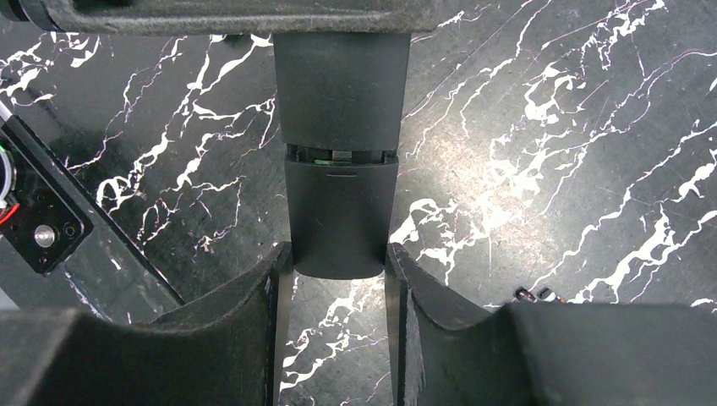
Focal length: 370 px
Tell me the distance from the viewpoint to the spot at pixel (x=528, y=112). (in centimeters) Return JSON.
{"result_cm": 26.9}
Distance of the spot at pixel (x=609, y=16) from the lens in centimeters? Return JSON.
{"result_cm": 25.8}
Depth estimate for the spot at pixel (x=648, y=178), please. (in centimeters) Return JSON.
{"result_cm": 26.2}
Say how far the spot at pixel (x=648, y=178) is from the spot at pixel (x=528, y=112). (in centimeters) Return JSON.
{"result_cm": 9.8}
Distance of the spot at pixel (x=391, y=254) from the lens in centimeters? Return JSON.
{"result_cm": 12.6}
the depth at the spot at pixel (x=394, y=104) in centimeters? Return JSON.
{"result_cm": 11.0}
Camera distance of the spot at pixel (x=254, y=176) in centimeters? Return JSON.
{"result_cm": 30.1}
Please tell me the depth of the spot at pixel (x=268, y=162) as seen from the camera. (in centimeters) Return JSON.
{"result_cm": 29.9}
